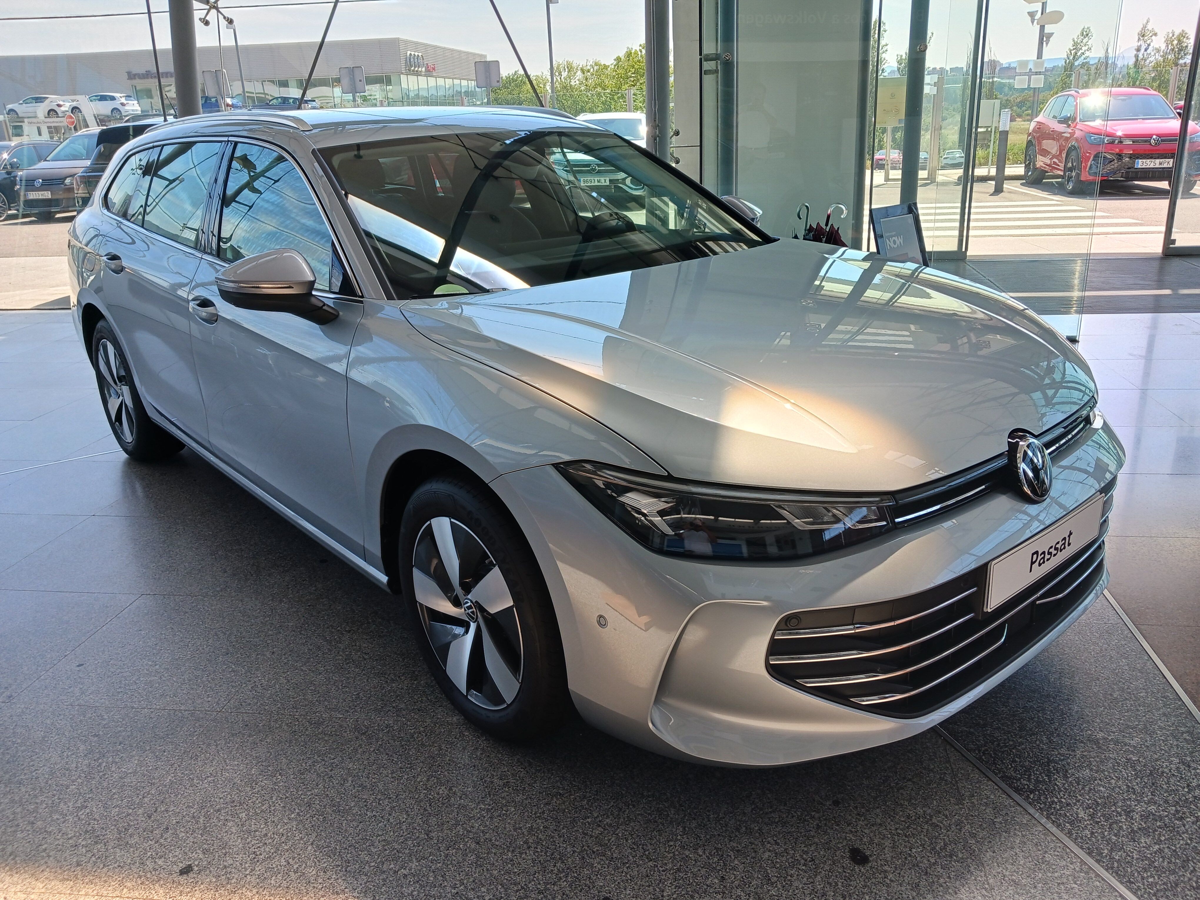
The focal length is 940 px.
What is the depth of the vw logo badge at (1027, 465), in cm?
200.3
